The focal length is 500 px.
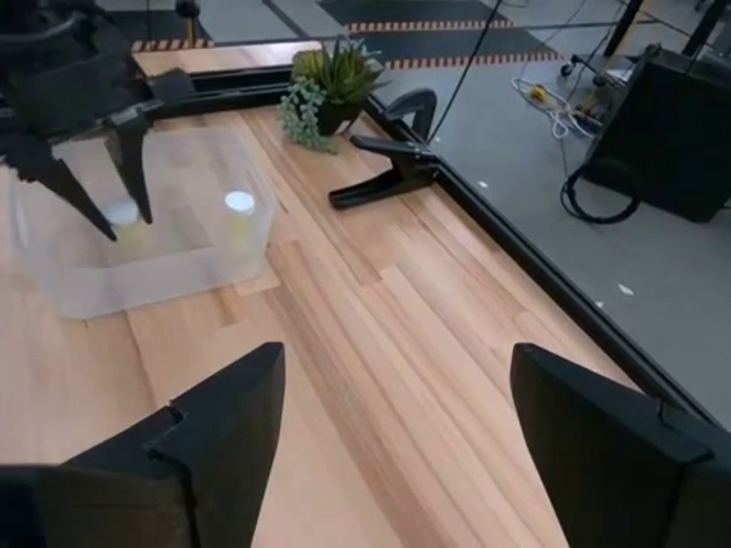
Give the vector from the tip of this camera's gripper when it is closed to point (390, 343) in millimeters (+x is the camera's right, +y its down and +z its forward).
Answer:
(13, 42, 333)

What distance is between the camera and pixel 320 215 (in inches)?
21.49

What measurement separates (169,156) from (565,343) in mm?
467

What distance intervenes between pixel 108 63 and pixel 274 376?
31.1 cm

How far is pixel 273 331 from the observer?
427 millimetres

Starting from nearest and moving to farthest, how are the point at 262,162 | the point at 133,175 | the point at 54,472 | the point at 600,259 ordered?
the point at 54,472 < the point at 133,175 < the point at 262,162 < the point at 600,259

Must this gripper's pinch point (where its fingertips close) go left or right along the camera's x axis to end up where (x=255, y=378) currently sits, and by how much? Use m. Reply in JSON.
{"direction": "left", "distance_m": 0.028}

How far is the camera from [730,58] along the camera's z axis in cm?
232.2

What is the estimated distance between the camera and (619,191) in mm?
2285

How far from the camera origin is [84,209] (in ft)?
1.179

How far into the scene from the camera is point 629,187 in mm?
2252

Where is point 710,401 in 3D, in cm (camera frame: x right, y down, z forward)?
(110.0, 40.5, 157.6)

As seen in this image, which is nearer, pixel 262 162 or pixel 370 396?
pixel 370 396

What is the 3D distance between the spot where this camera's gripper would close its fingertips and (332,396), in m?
0.299

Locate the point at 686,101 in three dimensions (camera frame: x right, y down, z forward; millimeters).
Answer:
(1282, -691, 1985)

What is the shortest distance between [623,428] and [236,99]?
2.212 feet

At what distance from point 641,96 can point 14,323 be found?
2313 mm

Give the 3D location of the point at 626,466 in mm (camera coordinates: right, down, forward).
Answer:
(37, 27, 70)

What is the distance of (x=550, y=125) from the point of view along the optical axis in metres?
2.732

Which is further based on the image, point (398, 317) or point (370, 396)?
point (398, 317)

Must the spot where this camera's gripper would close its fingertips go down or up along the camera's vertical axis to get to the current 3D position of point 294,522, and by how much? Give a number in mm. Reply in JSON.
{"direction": "down", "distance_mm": 146}

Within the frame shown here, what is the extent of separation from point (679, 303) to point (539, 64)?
2.110 m

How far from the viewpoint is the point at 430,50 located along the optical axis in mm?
3186

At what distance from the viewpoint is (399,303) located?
477mm

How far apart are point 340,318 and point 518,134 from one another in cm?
242.5

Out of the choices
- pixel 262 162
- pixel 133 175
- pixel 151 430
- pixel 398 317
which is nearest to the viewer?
pixel 151 430
